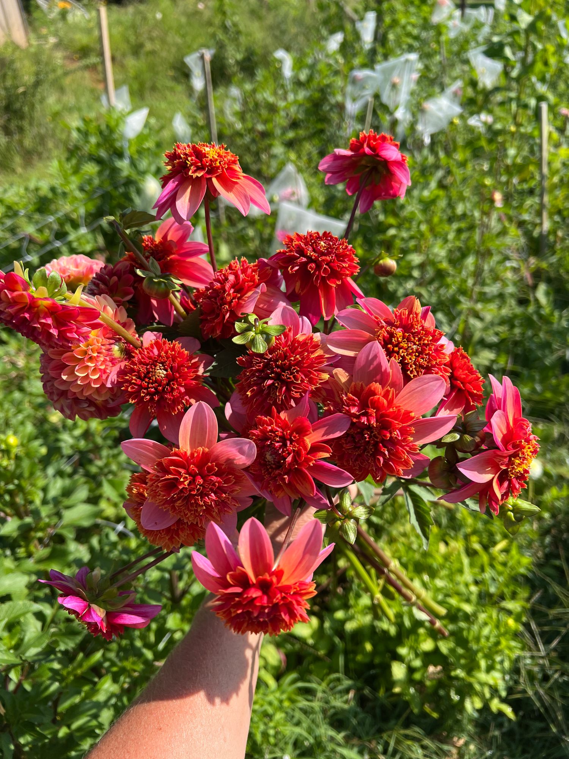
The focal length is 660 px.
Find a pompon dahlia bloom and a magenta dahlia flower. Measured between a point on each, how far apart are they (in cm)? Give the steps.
Pompon dahlia bloom: pixel (194, 476), depth: about 48.4 cm
Magenta dahlia flower: pixel (260, 577), depth: about 45.5 cm
Difference across the image: about 8.1 cm
Depth difference = 48.4 - 45.5 = 2.9 cm
Straight-line distance = sqrt(difference across the image^2 + depth difference^2) = sqrt(8.1^2 + 2.9^2) = 8.6 cm
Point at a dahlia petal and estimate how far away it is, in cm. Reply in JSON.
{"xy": [255, 548], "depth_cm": 46.7}
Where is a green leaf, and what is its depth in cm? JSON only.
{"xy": [418, 514], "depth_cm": 61.4}
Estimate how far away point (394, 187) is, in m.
0.623
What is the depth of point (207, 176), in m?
0.548
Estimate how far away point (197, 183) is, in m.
0.549
